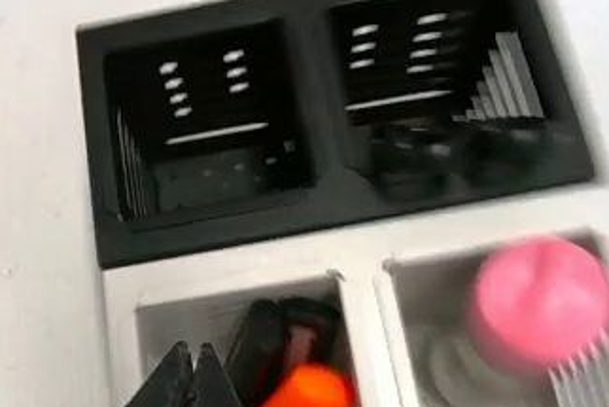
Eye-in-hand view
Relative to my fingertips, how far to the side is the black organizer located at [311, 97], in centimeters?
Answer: Around 3.9 cm right.
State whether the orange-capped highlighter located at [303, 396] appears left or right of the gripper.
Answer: Pretty sure it's right.
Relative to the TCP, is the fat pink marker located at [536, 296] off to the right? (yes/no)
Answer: yes
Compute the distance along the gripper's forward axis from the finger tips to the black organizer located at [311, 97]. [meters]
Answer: About 0.155 m along the axis.
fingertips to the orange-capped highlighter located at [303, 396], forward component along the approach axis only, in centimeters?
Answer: 5.5 cm more.
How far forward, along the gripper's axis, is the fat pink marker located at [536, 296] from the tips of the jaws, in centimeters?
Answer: Close to 6.1 cm.
